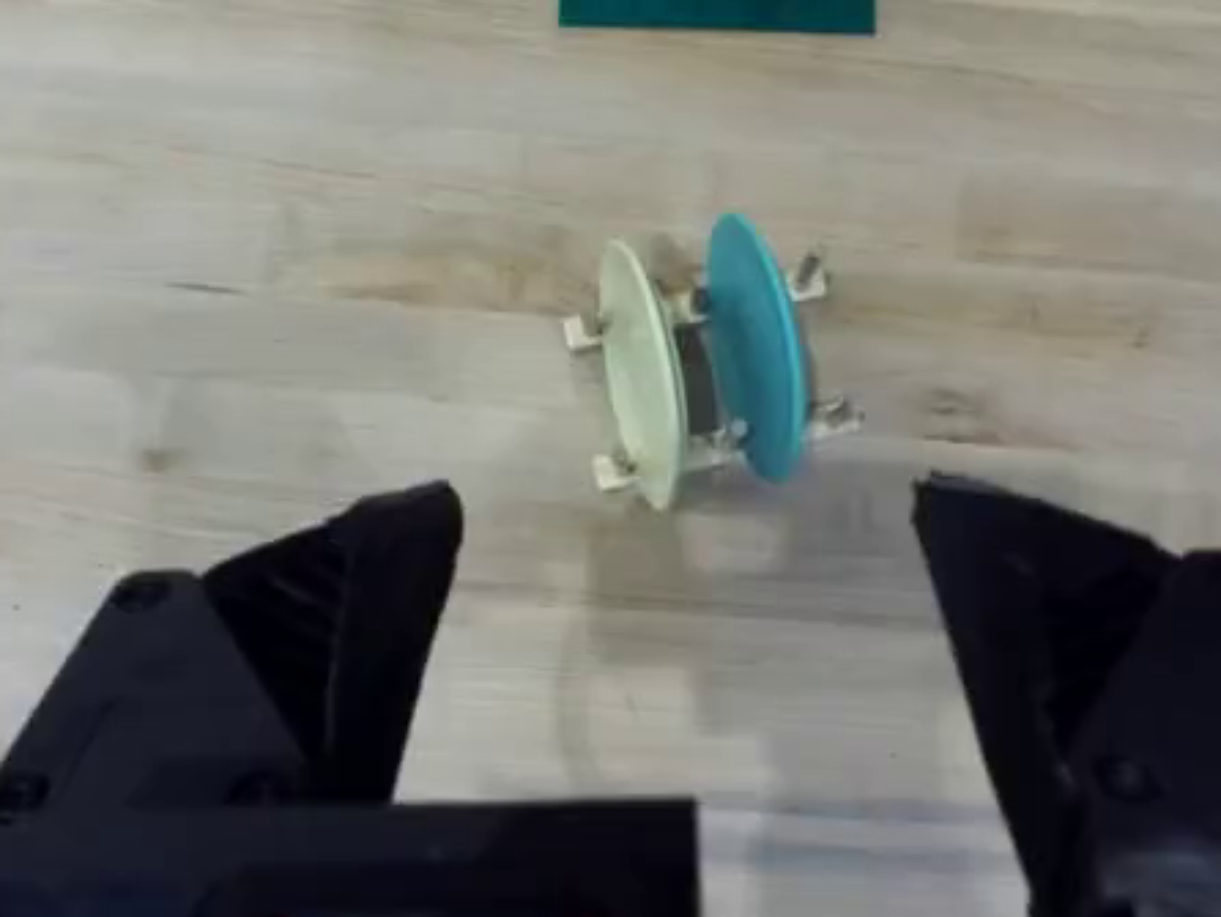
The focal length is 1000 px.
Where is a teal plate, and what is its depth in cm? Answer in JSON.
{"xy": [756, 349], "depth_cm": 41.1}
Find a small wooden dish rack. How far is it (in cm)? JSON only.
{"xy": [587, 332], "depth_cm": 46.9}
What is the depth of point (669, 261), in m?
0.492
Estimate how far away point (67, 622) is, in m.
0.462
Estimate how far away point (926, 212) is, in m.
0.499
